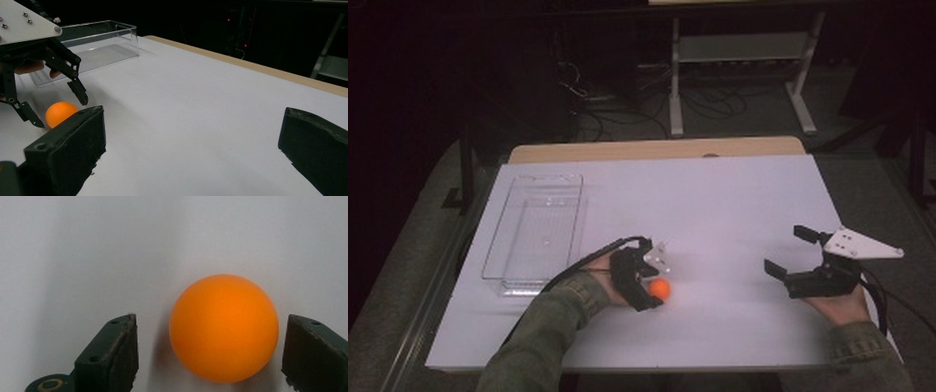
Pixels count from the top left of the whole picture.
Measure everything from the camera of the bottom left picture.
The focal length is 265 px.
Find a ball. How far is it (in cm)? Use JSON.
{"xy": [224, 329], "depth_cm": 8.8}
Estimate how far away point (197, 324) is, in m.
0.090
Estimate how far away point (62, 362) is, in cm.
12.8
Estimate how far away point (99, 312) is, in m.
0.130
